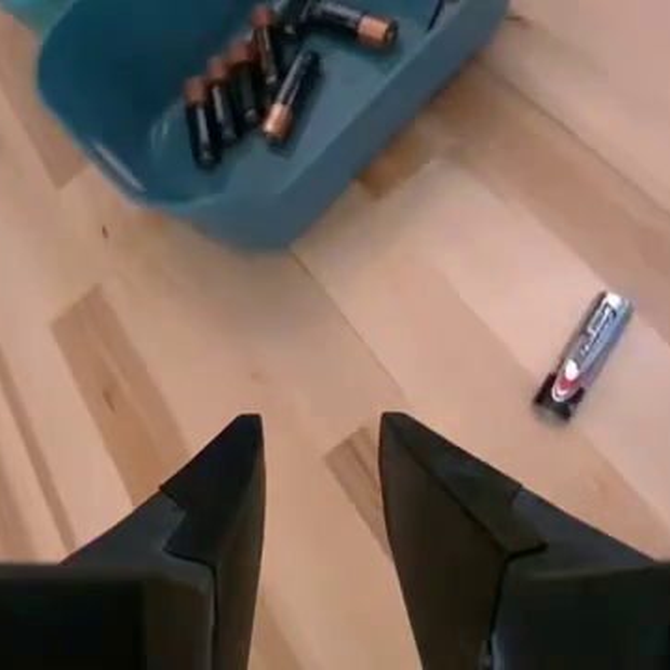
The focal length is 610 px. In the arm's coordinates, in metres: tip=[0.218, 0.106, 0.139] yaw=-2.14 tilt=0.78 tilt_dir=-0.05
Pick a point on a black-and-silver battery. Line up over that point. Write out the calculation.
Black-and-silver battery: pixel (609, 315)
Spot straight below the gripper: (451, 490)
Gap right in the picture: about 0.062 m
Gap up in the picture: about 0.059 m
Picture right, in the arm's axes = (cos(yaw), sin(yaw)) = (cos(-2.14), sin(-2.14)) = (-0.539, -0.842)
Picture up, in the arm's axes = (-sin(yaw), cos(yaw)) = (0.842, -0.539)
Move = gap right * picture right + gap up * picture up = 0.062 * (-0.539, -0.842) + 0.059 * (0.842, -0.539) = (0.016, -0.084) m
Goal = tip + move = (0.218, 0.106) + (0.016, -0.084) = (0.234, 0.022) m
Length of the move = sqrt(0.016^2 + (-0.084)^2) = 0.086 m
Lined up before moving (within 0.02 m)? 0.086 >= 0.02, so no
